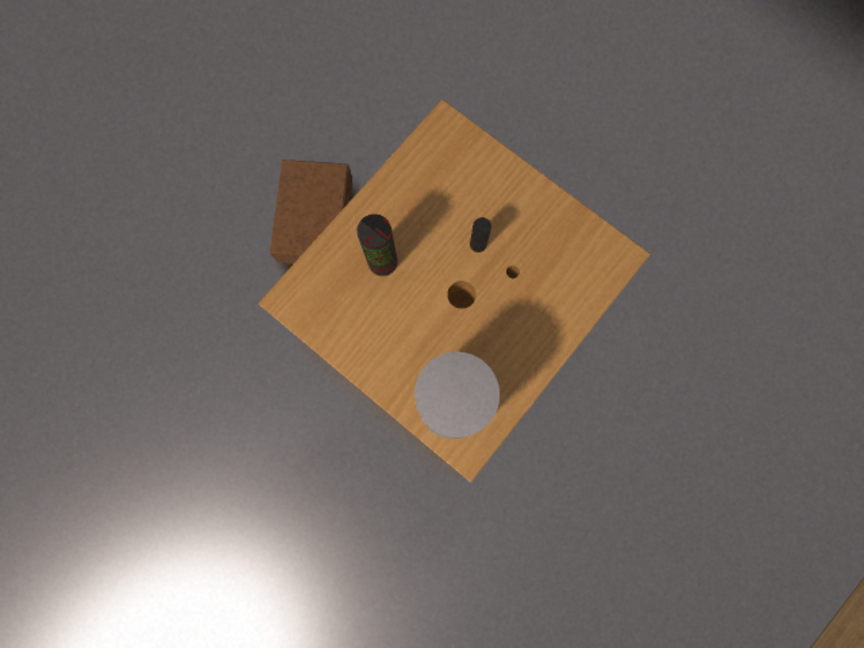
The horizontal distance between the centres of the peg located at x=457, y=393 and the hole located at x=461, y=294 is 5 centimetres.
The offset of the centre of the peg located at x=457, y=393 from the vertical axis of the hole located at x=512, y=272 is 6 centimetres.
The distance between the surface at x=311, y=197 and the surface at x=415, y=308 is 11 centimetres.
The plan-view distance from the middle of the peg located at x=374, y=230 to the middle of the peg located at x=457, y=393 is 7 centimetres.
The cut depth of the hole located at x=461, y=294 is 2 centimetres.
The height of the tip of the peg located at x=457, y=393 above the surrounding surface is 5 centimetres.
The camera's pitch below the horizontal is 79°.
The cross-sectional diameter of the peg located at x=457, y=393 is 3 centimetres.
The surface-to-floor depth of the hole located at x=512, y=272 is 1 centimetre.
